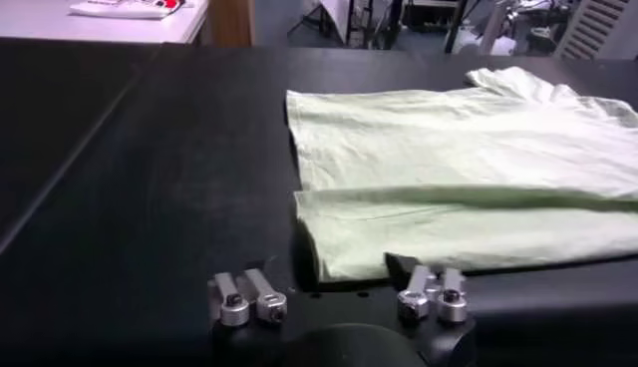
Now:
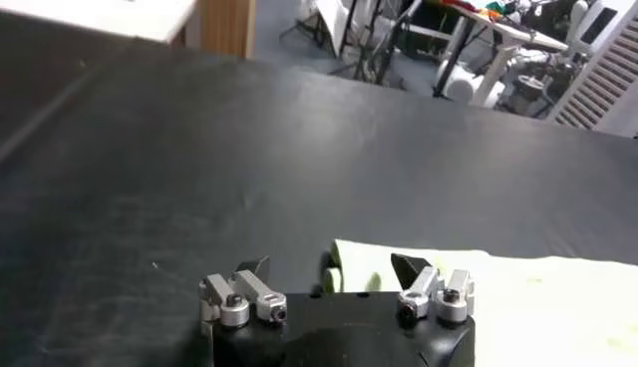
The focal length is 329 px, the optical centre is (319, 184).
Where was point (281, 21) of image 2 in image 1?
[288, 20]
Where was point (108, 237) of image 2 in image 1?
[171, 147]
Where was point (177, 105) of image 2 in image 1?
[201, 79]
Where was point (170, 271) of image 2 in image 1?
[208, 159]
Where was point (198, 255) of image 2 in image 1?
[224, 152]
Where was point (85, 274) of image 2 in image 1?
[162, 162]
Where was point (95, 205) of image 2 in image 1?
[160, 134]
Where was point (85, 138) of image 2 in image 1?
[146, 103]
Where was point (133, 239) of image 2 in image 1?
[185, 147]
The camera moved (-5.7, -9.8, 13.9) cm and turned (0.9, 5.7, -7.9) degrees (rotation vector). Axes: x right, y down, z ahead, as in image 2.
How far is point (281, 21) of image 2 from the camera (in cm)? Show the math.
Match in image 1: (288, 20)
Lens distortion: small
Corrected for the turn = (288, 20) rotated by (-0.9, -5.7, 7.9) degrees = (278, 20)
Shift in x = 278 − 281 = -3 px, too small to triangulate
Depth by eye ≈ 353.7 cm
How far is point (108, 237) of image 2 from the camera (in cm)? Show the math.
Match in image 1: (171, 147)
Lens distortion: small
Corrected for the turn = (171, 147) rotated by (-0.9, -5.7, 7.9) degrees = (137, 127)
Shift in y = 127 − 237 = -110 px
Pixels from centre = 127 − 184 = -57 px
Depth = (focal length × move down − pixels from centre × move ahead) / shift = (329 × (-9.8) − (-57) × 13.9) / (-110) = (-3224.2 − (-792.3)) / (-110) = -2431.9 / (-110) = 22.1 cm
